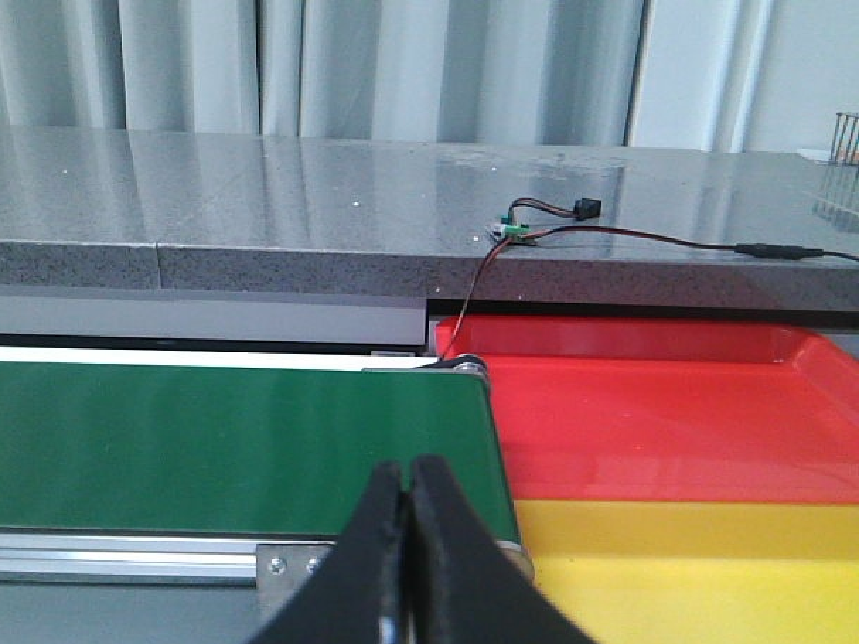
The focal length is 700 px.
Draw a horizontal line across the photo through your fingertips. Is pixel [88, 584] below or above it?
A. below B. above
A
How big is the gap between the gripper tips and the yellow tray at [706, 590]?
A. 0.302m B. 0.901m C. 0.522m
A
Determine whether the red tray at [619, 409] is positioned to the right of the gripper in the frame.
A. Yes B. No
A
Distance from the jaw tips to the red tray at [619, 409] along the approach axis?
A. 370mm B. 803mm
A
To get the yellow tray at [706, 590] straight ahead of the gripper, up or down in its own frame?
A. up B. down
B
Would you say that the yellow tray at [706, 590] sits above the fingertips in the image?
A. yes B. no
B
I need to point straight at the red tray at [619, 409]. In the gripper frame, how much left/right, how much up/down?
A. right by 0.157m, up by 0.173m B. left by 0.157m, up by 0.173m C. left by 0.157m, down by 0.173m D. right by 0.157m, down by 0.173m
D
